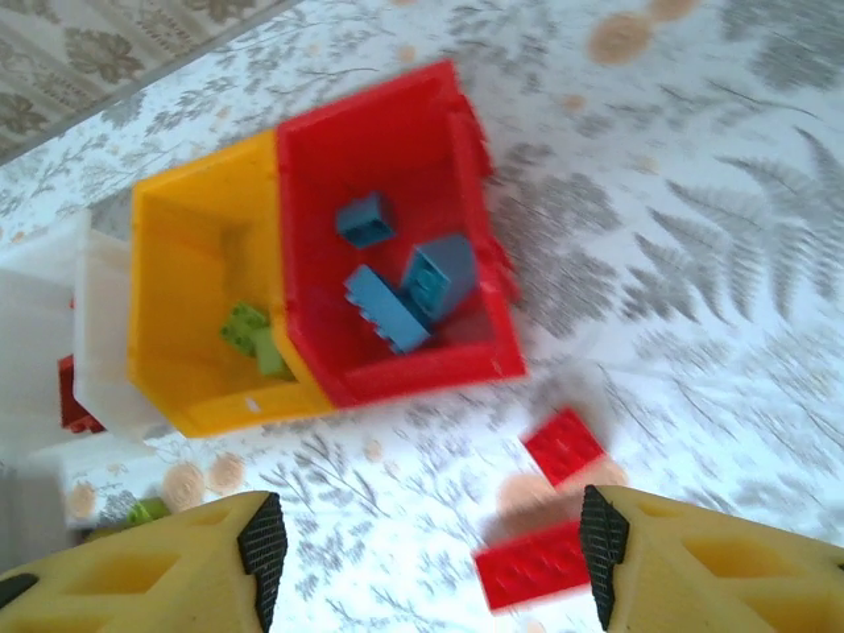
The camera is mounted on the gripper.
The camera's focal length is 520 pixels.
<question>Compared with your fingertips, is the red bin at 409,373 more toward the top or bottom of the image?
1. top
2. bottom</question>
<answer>1.</answer>
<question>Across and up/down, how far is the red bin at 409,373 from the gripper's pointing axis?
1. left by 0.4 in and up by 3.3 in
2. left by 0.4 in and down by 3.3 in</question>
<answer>2.</answer>
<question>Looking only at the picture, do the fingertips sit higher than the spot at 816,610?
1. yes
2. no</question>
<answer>1.</answer>
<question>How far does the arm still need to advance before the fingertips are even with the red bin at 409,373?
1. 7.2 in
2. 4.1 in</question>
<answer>1.</answer>
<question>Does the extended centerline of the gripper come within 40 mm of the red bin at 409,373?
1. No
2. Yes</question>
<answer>1.</answer>
